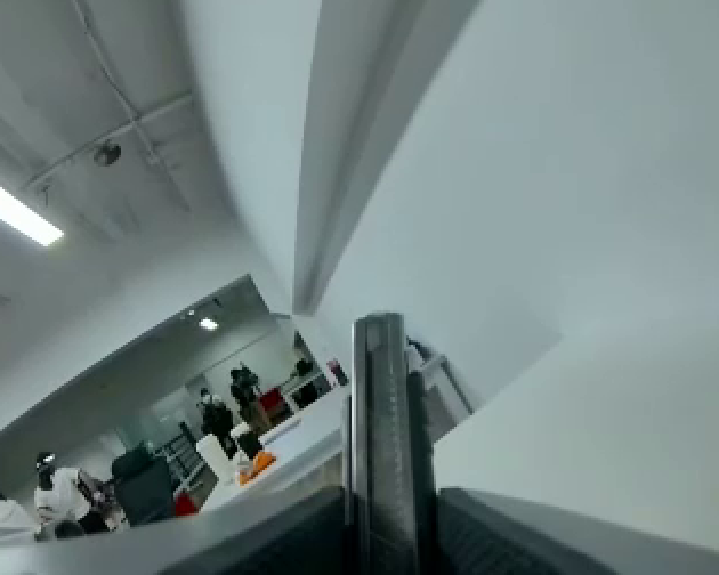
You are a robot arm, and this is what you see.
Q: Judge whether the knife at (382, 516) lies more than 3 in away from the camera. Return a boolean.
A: true
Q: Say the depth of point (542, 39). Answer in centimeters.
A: approx. 37.6 cm
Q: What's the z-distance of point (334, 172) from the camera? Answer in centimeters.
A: approx. 112.4 cm
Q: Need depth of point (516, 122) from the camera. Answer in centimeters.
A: approx. 48.5 cm
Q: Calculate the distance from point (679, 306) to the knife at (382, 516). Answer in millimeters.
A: approx. 513 mm
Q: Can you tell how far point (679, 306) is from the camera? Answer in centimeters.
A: approx. 36.6 cm
